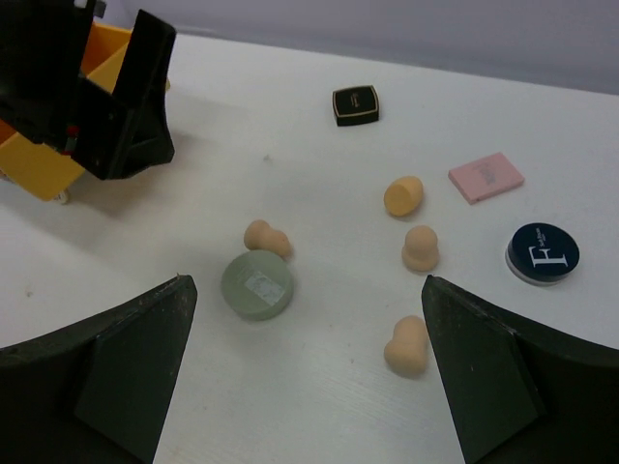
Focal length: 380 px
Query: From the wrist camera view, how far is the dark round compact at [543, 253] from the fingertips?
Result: 33.4cm.
